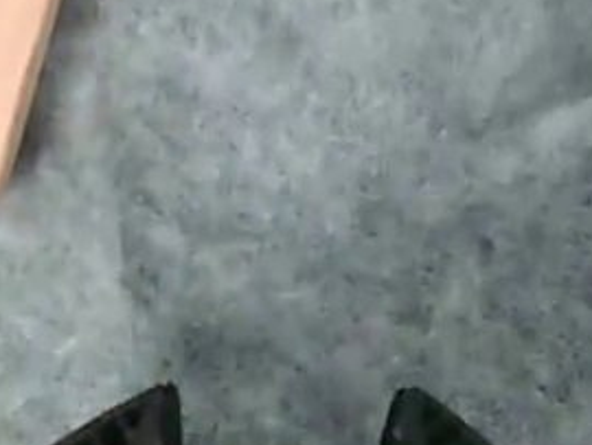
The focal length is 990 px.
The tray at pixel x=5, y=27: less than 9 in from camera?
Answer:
yes
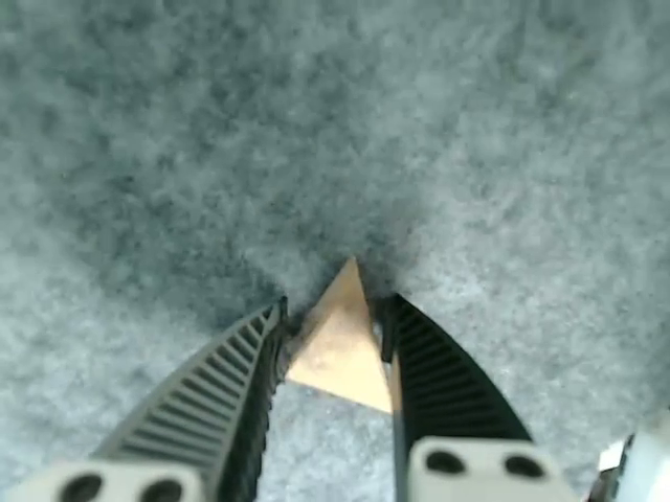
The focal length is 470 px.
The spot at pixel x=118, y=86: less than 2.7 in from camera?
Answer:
no
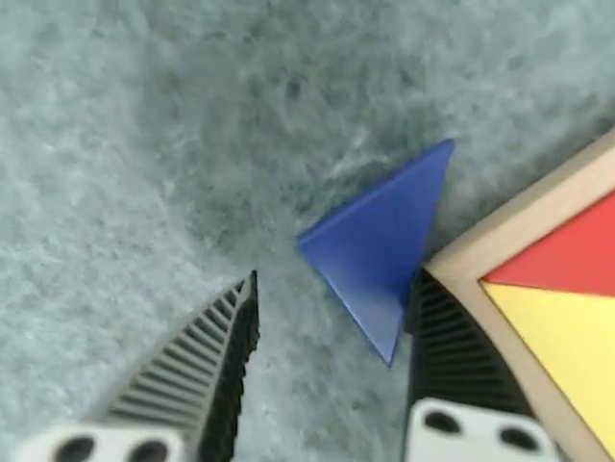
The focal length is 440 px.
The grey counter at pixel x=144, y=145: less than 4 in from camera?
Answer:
no
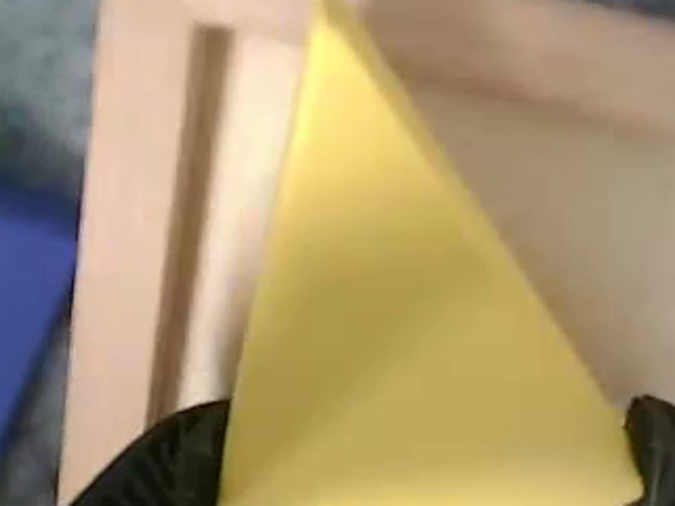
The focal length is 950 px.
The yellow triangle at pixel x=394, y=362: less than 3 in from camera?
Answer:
no
